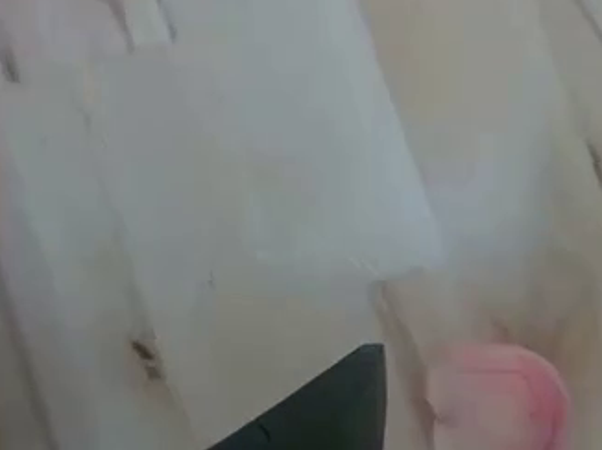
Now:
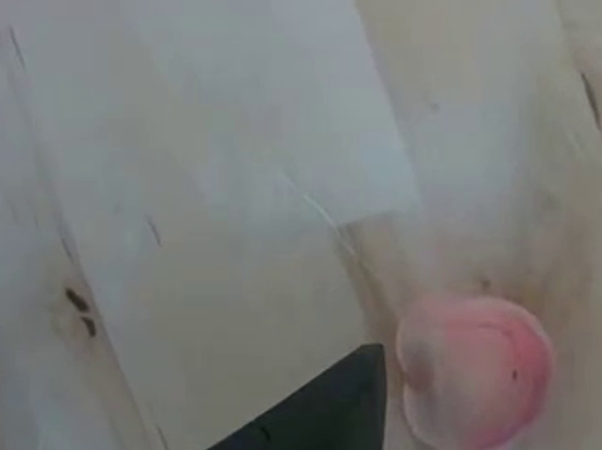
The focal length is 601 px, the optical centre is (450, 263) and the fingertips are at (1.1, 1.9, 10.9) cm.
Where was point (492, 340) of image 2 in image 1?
[513, 383]
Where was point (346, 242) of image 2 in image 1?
[379, 297]
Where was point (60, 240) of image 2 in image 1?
[128, 299]
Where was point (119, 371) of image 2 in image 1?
[179, 411]
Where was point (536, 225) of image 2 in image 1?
[549, 280]
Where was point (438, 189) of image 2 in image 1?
[461, 249]
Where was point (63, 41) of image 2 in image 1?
[136, 122]
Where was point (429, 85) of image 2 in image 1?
[452, 158]
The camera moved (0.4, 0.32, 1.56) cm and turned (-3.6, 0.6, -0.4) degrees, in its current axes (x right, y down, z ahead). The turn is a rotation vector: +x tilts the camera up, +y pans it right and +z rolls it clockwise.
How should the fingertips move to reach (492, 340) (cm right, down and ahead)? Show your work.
Same point in image 1: (513, 383)
Lens distortion: small
Corrected for the turn = (513, 383) rotated by (3.6, -0.6, 0.4) degrees = (505, 344)
Shift in x = 505 - 492 = 13 px
Pixels from centre = 505 - 450 = 55 px
Depth = (focal length · move right - pixels from centre · move ahead) / shift = (601 · 0.4 - 55 · 1.56) / 13 = (240.4 - 85.8) / 13 = 154.6 / 13 = 11.9 cm
Right of the camera = (x - centre x) · depth / focal length = (492 - 450) · 11.9 / 601 = 0.8 cm
Down from the camera = (y - centre y) · depth / focal length = (340 - 263) · 11.9 / 601 = 1.5 cm
Offset = (right, down, depth) - fingertips = (0.8, 1.5, 11.9) - (1.1, 1.9, 10.9) = (-0.3, -0.4, 1.0) cm
Between the fingers? maybe
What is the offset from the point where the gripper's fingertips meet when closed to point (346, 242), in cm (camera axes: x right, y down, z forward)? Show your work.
Same point in image 1: (379, 297)
Lens distortion: small
Corrected for the turn = (379, 297) rotated by (3.6, -0.6, 0.4) degrees = (373, 259)
Shift in x = 373 - 346 = 27 px
Pixels from centre = 373 - 450 = -77 px
Depth = (focal length · move right - pixels from centre · move ahead) / shift = (601 · 0.4 - (-77) · 1.56) / 27 = (240.4 - (-120.12)) / 27 = 360.52 / 27 = 13.4 cm
Right of the camera = (x - centre x) · depth / focal length = (346 - 450) · 13.4 / 601 = -2.3 cm
Down from the camera = (y - centre y) · depth / focal length = (242 - 263) · 13.4 / 601 = -0.5 cm
Offset = (right, down, depth) - fingertips = (-2.3, -0.5, 13.4) - (1.1, 1.9, 10.9) = (-3.4, -2.4, 2.5) cm
Between the fingers? no
